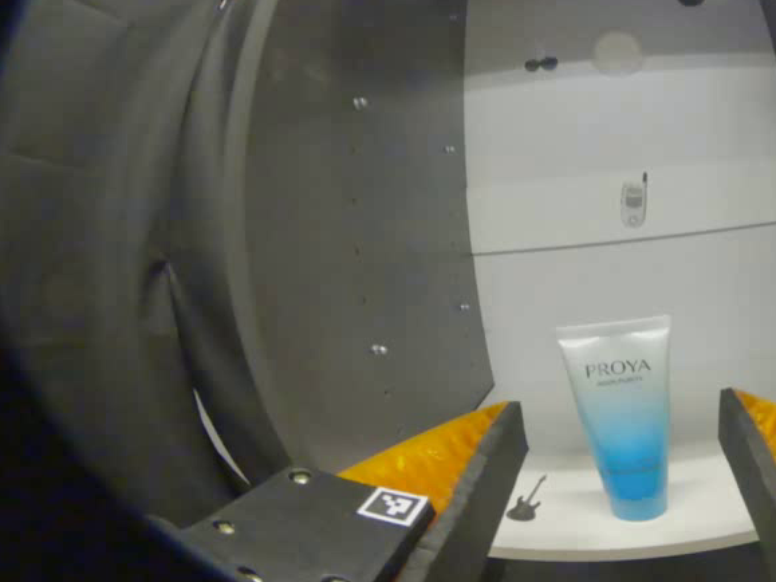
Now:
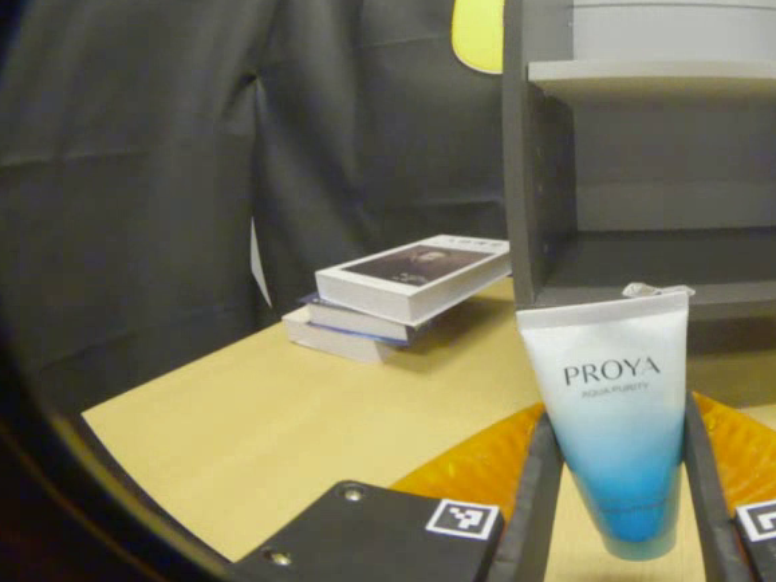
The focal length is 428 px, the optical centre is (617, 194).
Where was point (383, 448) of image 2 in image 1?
out of view
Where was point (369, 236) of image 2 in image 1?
hidden
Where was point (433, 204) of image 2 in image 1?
hidden
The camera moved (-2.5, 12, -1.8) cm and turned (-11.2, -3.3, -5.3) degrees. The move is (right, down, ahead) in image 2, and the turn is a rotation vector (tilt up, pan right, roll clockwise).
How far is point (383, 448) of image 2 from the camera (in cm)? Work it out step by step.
In image 1: out of view, so can't triangulate
Depth by eye ≈ 10.8 cm
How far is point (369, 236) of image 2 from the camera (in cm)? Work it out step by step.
In image 1: hidden, so can't triangulate
Depth by eye ≈ 32.6 cm
